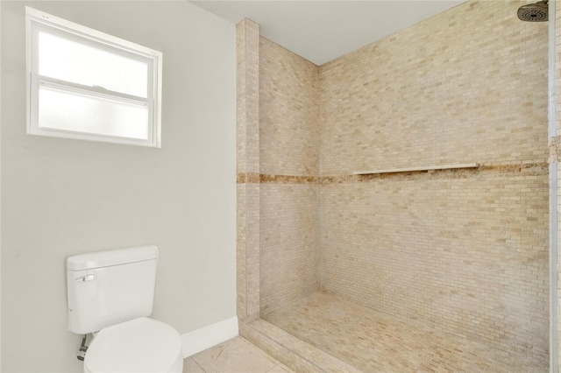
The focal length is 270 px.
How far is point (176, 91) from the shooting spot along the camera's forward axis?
208 centimetres

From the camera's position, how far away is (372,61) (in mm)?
2805

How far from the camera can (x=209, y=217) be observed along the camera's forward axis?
2266mm

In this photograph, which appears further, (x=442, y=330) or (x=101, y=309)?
(x=442, y=330)

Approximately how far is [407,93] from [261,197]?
5.61 feet

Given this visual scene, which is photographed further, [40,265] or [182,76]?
[182,76]

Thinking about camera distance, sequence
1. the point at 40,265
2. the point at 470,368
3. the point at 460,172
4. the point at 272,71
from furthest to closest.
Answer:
the point at 272,71, the point at 460,172, the point at 470,368, the point at 40,265

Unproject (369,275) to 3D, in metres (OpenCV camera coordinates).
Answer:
(0.92, 0.92, 2.80)

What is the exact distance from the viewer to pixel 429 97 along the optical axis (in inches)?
95.1

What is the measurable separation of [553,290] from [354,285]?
5.93ft

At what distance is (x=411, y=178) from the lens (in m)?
2.51

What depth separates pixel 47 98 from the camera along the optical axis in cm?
162

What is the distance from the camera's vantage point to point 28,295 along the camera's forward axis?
58.5 inches

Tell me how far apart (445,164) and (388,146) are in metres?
0.54

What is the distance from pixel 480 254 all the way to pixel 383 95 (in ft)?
5.44

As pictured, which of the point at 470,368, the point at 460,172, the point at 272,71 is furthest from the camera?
the point at 272,71

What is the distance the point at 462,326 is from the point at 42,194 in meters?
3.10

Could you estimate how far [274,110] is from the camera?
2850mm

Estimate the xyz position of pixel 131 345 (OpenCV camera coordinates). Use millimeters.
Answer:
(-738, 790, 1345)

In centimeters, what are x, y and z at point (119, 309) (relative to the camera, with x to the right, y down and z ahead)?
(-96, 73, 161)

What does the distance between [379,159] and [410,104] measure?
22.8 inches

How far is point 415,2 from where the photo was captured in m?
2.22

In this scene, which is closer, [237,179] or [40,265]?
[40,265]
